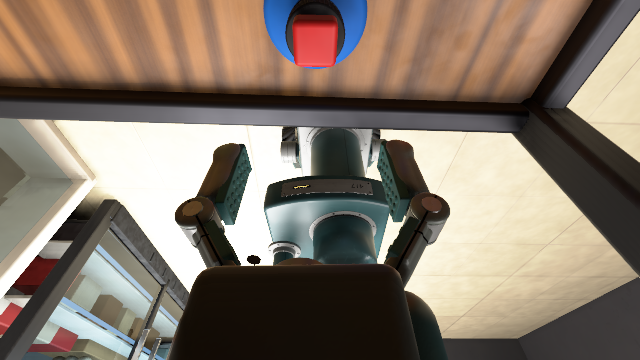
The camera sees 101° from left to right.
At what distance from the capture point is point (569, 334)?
11.342 feet

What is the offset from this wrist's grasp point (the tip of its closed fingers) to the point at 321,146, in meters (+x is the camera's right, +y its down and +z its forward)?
(0.008, -0.095, 0.705)

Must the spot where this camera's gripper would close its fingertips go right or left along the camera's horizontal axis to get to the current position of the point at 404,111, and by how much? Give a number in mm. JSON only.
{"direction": "right", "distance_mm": 116}

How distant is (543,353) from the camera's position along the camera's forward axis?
12.570 ft

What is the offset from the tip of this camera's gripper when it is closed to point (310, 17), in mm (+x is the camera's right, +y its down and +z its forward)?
(-2, -69, 8)

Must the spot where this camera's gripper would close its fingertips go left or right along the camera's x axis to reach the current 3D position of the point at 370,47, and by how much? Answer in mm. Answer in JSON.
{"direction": "right", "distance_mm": 64}

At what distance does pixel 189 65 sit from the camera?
337 mm

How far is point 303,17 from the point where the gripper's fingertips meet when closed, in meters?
0.070

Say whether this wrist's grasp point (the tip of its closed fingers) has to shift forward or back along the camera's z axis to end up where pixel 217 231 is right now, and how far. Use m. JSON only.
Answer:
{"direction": "back", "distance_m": 0.034}

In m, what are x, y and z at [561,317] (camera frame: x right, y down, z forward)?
(3.243, 1.847, 3.571)

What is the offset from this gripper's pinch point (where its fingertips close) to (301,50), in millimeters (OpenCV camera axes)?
(-6, -56, 13)

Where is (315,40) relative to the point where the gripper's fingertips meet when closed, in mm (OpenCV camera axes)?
(1, -59, 10)

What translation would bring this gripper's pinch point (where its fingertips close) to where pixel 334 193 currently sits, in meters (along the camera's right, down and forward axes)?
(0.035, 0.038, 0.465)

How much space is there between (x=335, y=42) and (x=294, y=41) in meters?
0.020

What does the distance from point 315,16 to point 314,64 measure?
21 mm

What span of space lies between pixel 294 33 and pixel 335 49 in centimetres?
2.1

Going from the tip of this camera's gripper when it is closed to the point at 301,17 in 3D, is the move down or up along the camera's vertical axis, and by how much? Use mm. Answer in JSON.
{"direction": "up", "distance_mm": 69}

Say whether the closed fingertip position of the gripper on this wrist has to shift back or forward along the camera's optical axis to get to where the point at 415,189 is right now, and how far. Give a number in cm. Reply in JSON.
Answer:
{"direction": "back", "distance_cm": 2.4}

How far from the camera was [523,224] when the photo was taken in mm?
2077

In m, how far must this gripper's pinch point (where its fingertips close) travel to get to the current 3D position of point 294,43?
0.061
